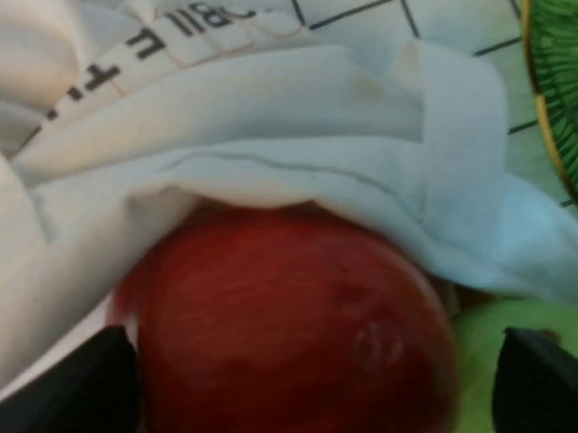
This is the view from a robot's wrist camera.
Now determine: the spot at (182, 385) or the green apple at pixel (470, 338), which is farther from the camera?
the green apple at pixel (470, 338)
If I'm looking through this camera, how far away is the spot at (362, 292)? Roughly is fine.
~117 mm
So how far away from us is the red apple at pixel (287, 309) in this picture? Roughly is fine.
~113 mm
What's the distance to the spot at (311, 387) from the camera position? Roughly is fine.
~109 mm
